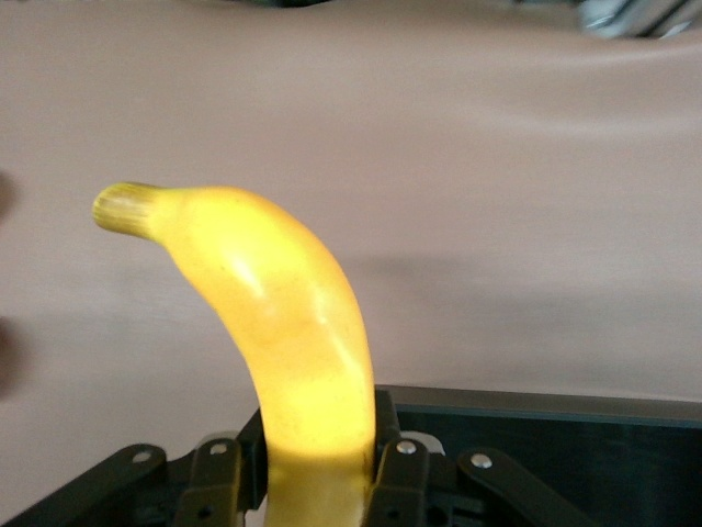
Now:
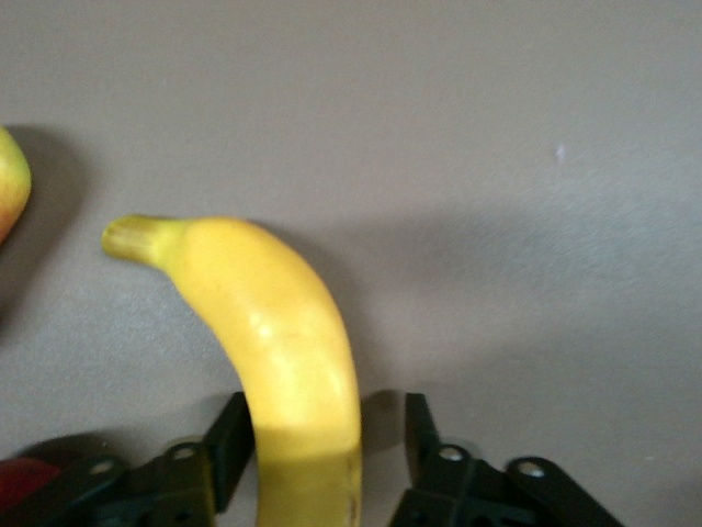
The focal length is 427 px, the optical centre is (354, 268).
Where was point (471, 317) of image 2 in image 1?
[168, 288]
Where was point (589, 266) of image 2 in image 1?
hidden
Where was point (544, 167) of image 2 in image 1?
hidden
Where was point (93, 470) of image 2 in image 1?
on the gripper
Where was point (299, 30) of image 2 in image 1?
[116, 140]
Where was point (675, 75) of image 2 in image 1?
[292, 187]
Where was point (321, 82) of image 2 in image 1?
[121, 166]
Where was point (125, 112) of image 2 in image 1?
[27, 167]
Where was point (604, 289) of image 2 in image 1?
hidden
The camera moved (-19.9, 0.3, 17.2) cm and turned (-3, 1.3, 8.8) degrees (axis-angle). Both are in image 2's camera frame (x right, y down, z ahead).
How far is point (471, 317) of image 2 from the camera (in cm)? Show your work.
Match in image 1: (168, 288)
Lens distortion: small
Without the rotation = (168, 288) rotated by (3, -1.3, -8.8) degrees = (161, 295)
Shift in x = 161 − 471 = -310 px
Pixels from centre = 161 − 354 = -193 px
Depth = (focal length × move right − pixels from centre × move ahead) ÷ shift = (427 × (-19.9) − (-193) × 17.2) ÷ (-310) = (-8497.3 − (-3319.6)) ÷ (-310) = -5177.7 ÷ (-310) = 16.7 cm
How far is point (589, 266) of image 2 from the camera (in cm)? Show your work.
Match in image 1: hidden, so can't triangulate
Estimated depth ≈ 16.7 cm
